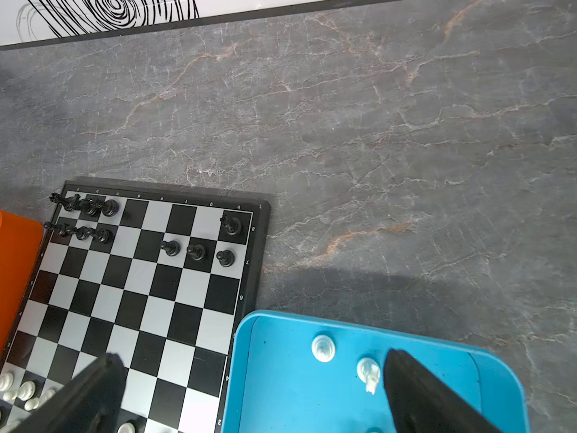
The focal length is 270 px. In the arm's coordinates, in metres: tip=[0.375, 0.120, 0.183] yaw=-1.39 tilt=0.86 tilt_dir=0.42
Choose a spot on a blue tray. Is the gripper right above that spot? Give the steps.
Blue tray: pixel (292, 410)
Going straight down, the gripper lands at: (300, 336)
Error right in the picture ~ -0.011 m
Error up in the picture ~ -0.054 m
Picture right, in the arm's axes = (cos(yaw), sin(yaw)) = (cos(-1.39), sin(-1.39)) = (0.180, -0.984)
Picture up, in the arm's axes = (-sin(yaw), cos(yaw)) = (0.984, 0.180)
Move = error right * picture right + error up * picture up = -0.011 * (0.180, -0.984) + (-0.054) * (0.984, 0.180) = (-0.055, 0.001) m
Target = tip + move = (0.375, 0.120) + (-0.055, 0.001) = (0.320, 0.121) m
Length of the move = sqrt((-0.055)**2 + 0.001**2) = 0.055 m
Lined up (within 0.02 m)? 0.055 >= 0.02, so no
